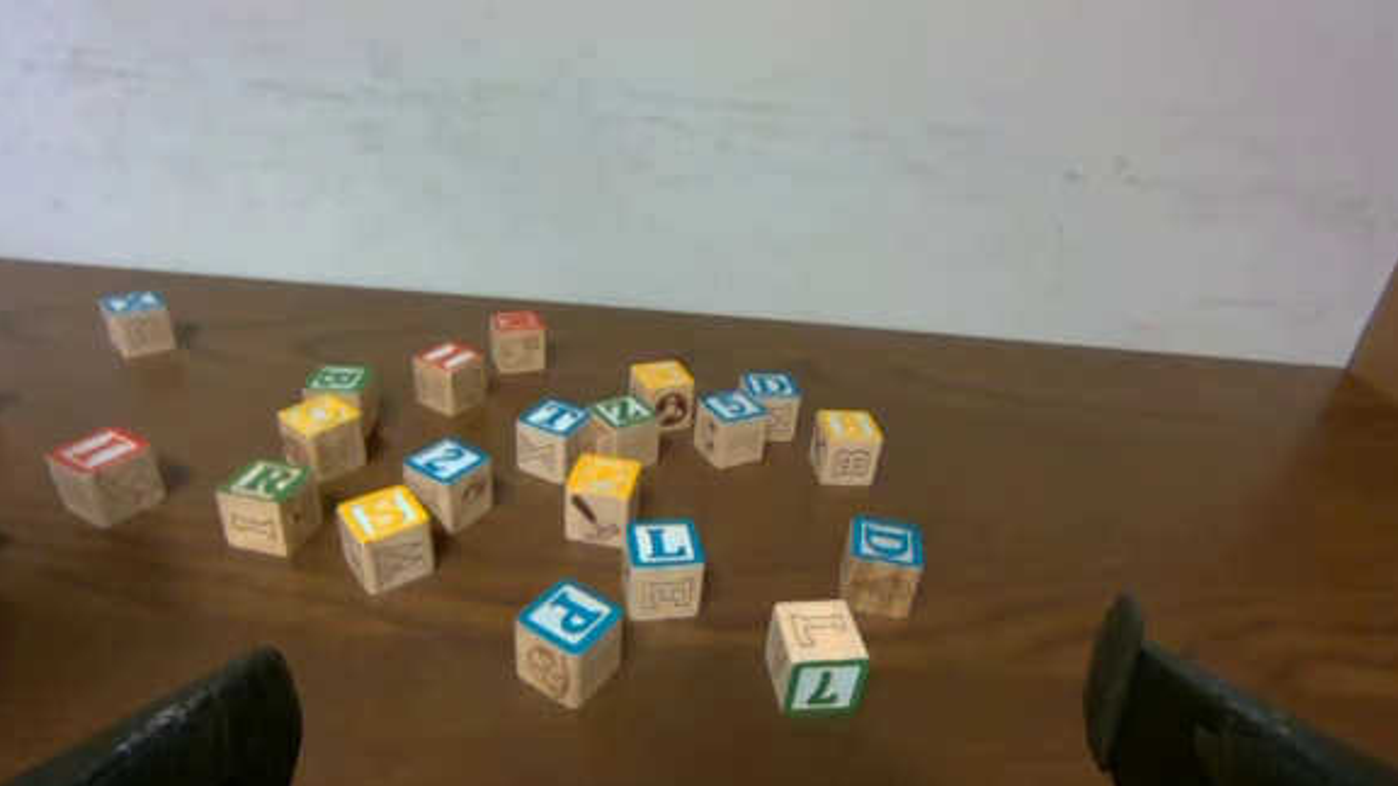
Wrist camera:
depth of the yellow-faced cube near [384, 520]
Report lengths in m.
0.330 meters
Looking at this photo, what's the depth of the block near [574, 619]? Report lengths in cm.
28.6 centimeters
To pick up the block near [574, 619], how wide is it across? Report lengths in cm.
4.2 centimeters
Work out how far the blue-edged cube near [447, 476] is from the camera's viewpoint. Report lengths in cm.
35.8 centimeters
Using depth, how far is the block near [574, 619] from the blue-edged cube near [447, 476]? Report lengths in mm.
109 millimeters
